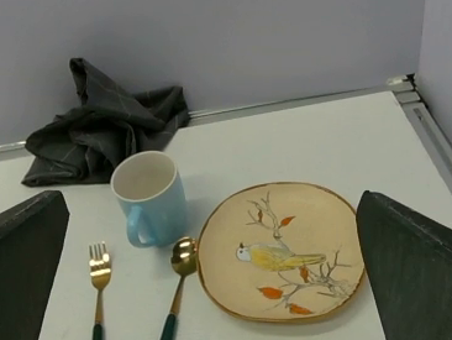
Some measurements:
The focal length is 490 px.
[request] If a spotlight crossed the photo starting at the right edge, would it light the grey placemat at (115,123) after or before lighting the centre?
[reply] after
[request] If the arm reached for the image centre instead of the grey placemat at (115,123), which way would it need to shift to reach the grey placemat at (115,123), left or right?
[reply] left
